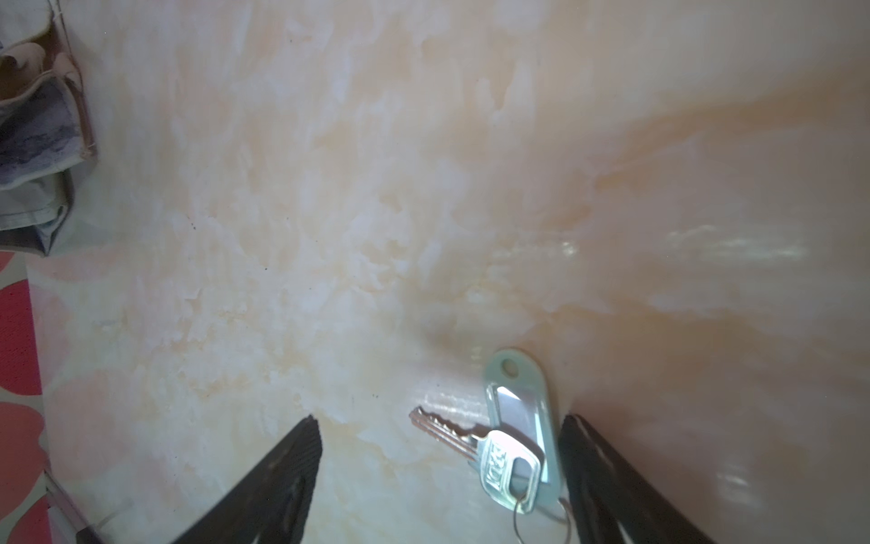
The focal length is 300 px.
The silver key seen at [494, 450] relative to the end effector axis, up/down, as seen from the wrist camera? down 1.5 centimeters
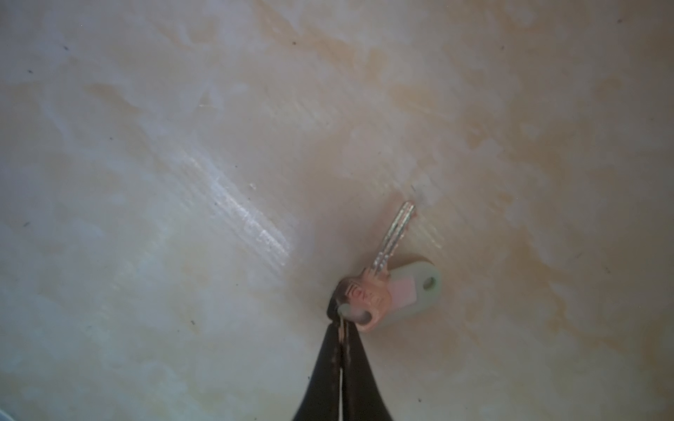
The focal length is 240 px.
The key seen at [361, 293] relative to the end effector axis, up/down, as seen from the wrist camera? up 1.2 centimeters
